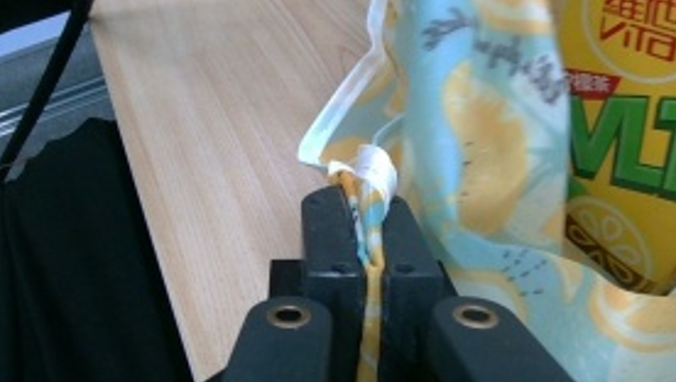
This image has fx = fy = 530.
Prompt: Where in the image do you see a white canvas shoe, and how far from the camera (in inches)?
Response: I don't see any white canvas shoe in this image.

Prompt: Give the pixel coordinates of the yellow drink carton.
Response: column 672, row 96

